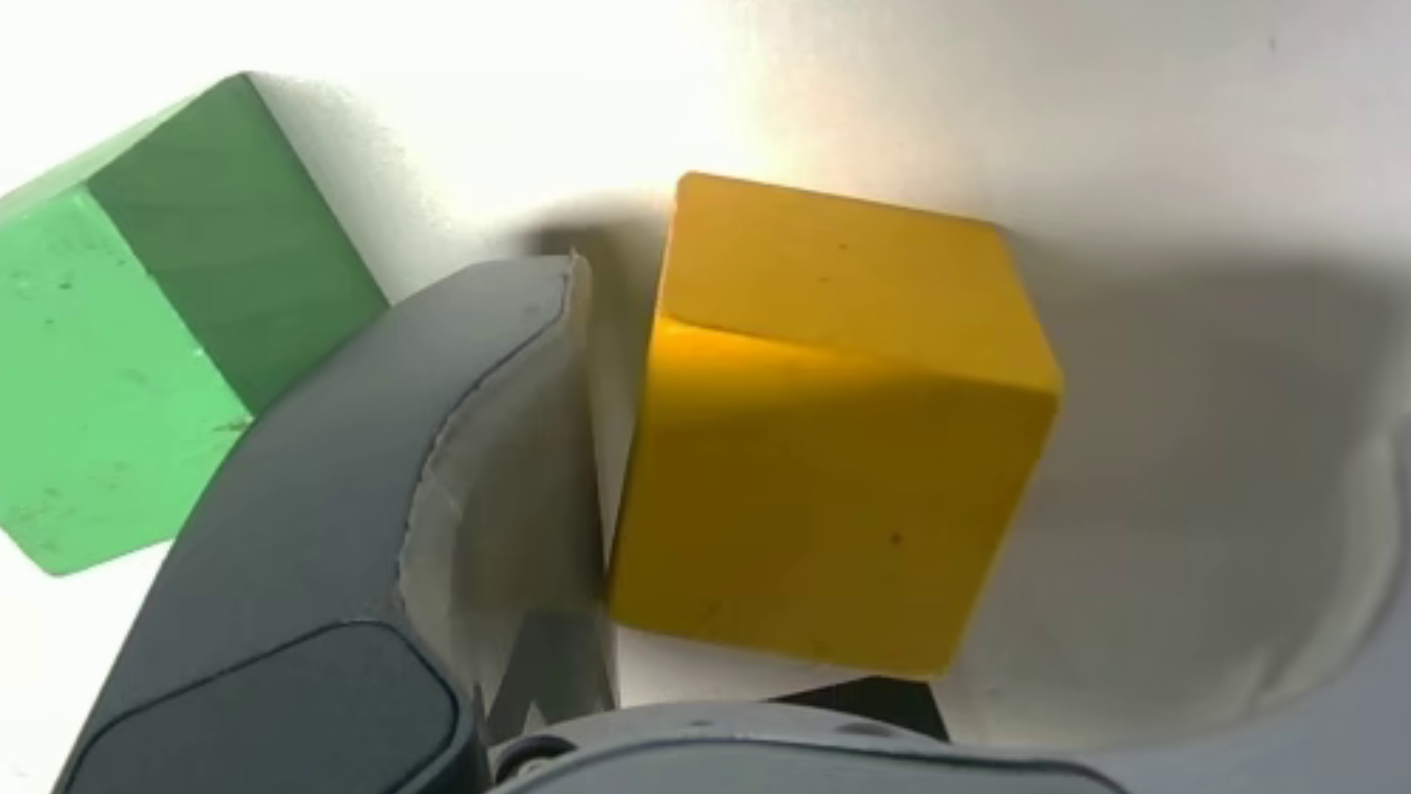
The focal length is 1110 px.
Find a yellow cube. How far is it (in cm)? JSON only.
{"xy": [848, 412], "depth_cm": 10.6}
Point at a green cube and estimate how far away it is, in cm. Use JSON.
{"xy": [92, 338], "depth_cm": 11.5}
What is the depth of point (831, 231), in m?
0.128
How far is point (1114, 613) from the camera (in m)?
0.166
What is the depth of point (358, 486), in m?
0.086
